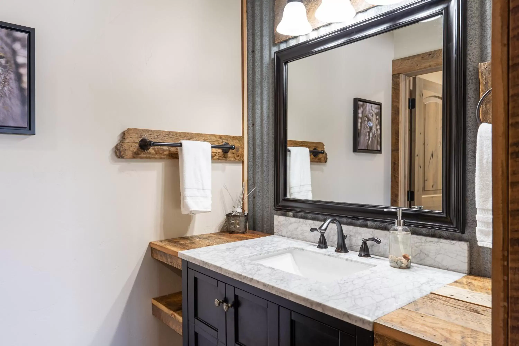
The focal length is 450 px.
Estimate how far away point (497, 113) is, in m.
0.755
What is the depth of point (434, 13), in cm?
144.9
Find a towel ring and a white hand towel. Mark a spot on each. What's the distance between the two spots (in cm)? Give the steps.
Towel ring: pixel (480, 105), depth ~ 130.4 cm
White hand towel: pixel (484, 185), depth ~ 124.6 cm
Offset in the image plane ~ 23.6 cm
Depth offset = 130.4 - 124.6 = 5.8 cm
Straight-line distance = sqrt(offset in the image plane**2 + depth offset**2) = sqrt(23.6**2 + 5.8**2) = 24.3 cm
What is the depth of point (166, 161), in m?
1.940
